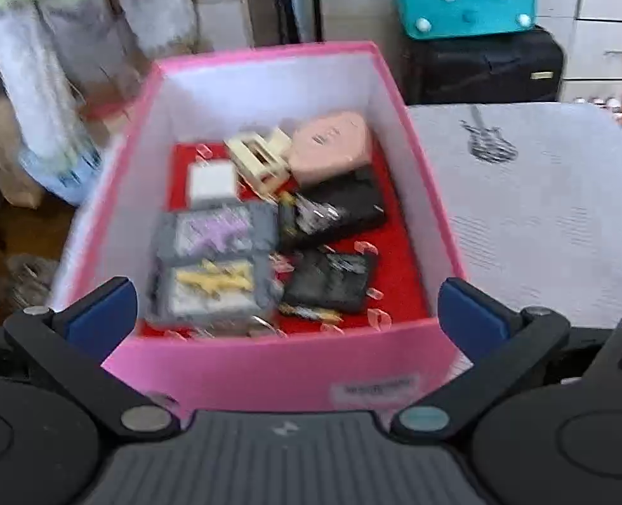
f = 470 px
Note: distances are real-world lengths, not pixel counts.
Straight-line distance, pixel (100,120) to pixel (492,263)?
approx 92.4 cm
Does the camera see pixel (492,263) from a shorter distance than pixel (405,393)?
No
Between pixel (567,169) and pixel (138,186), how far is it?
40.7 cm
